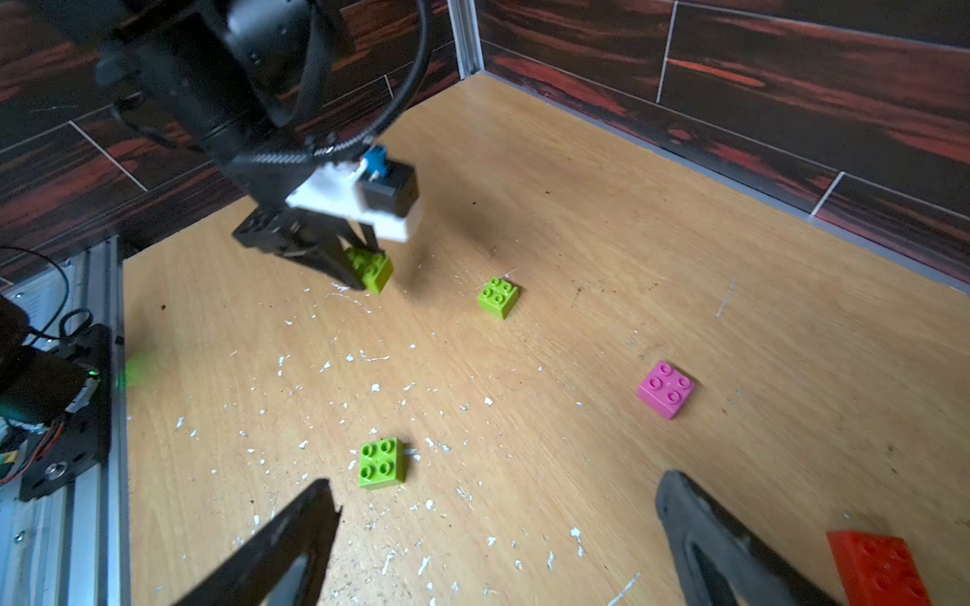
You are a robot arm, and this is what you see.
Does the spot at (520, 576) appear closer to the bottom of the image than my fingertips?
Yep
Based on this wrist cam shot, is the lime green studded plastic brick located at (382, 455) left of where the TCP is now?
Yep
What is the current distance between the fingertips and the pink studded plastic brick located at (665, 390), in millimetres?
235 millimetres
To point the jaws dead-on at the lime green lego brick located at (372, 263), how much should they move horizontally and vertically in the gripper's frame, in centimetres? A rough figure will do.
12 centimetres to the left, 3 centimetres down
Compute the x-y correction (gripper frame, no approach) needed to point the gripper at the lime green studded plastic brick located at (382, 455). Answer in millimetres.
91 millimetres to the left, 150 millimetres down
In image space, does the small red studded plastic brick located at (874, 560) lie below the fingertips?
Yep
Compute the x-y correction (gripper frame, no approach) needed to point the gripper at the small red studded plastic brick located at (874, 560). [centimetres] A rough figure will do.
23 centimetres to the right, 14 centimetres down
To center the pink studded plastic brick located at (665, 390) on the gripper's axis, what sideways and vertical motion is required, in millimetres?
143 millimetres to the right, 99 millimetres down
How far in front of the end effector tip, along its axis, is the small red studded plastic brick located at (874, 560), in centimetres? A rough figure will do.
6 centimetres
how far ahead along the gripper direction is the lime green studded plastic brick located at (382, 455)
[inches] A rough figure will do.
5 inches
